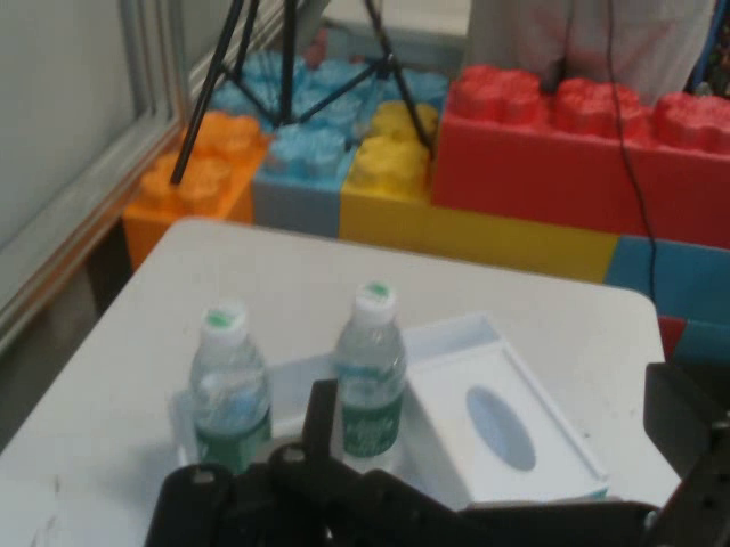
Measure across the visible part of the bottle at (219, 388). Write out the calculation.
True size ≈ 5.5 cm
Edge pixels: (191, 392), (267, 383)
Size in the image = sqrt((267 - 191)^2 + (392 - 383)^2) = 77 px
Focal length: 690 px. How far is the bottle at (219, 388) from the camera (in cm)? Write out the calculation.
Depth = focal length * true size / size in the image = 690 * 5.5 / 77 = 49.3 cm
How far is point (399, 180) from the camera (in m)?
1.12
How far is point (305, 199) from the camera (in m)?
1.14
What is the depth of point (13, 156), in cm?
92.1
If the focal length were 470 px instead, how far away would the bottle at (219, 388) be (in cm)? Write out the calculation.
Depth = focal length * true size / size in the image = 470 * 5.5 / 77 = 33.6 cm
